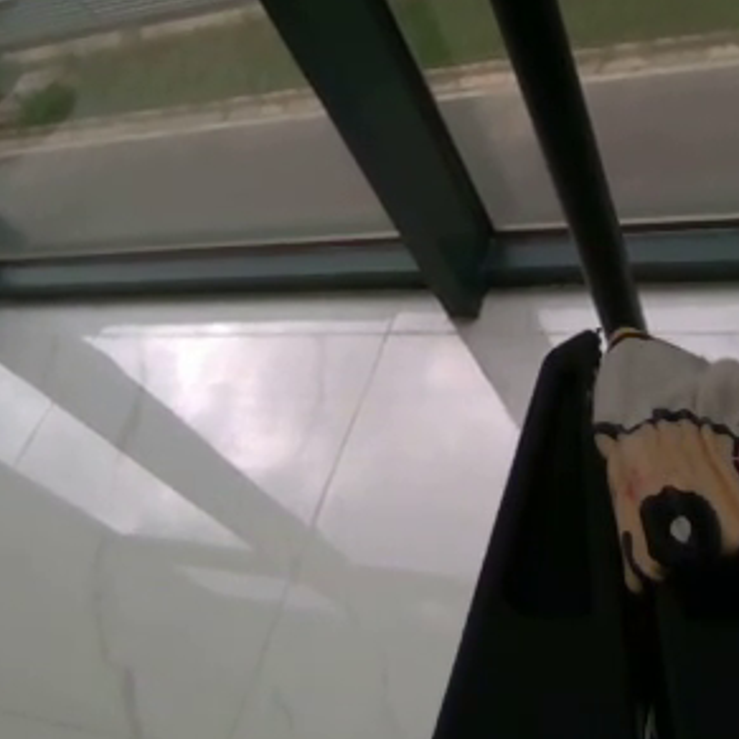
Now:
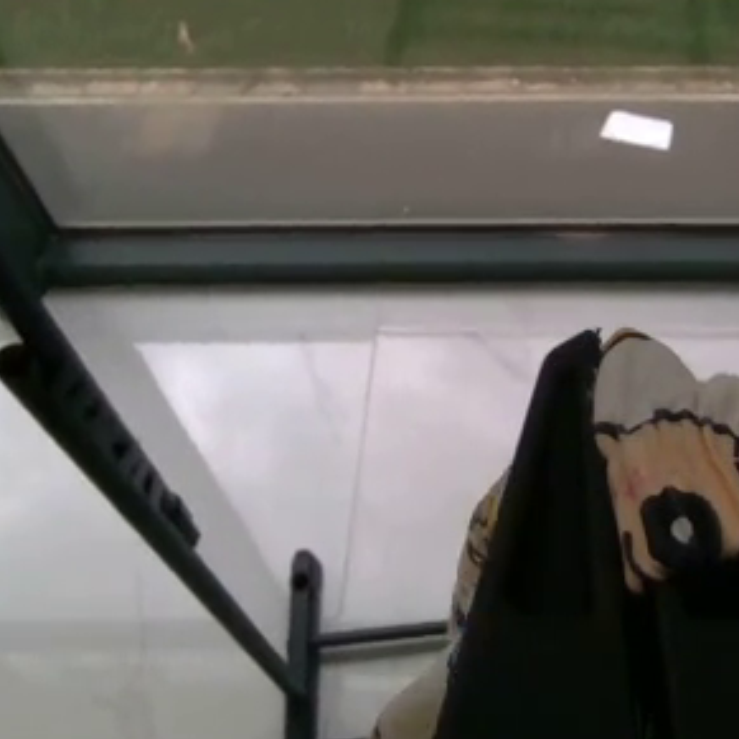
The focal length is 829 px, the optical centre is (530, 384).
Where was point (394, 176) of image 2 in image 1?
out of view
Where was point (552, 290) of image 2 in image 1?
out of view
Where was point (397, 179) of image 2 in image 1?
out of view
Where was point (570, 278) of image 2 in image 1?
out of view
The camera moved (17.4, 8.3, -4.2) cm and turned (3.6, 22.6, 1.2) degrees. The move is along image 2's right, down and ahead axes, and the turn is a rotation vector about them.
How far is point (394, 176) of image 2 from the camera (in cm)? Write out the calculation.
In image 1: out of view, so can't triangulate
Depth by eye ~ 140.4 cm
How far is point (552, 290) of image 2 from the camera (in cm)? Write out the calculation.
In image 1: out of view, so can't triangulate
Depth by eye ~ 146.5 cm
